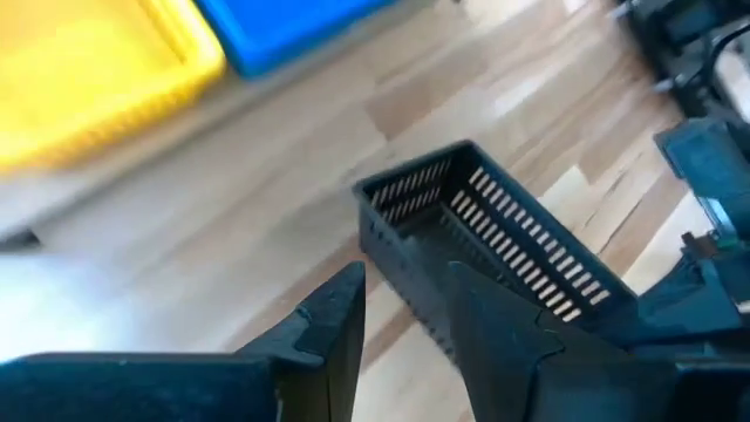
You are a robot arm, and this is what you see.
* **tool tip to the black basket at (492, 239):** 21.3 cm
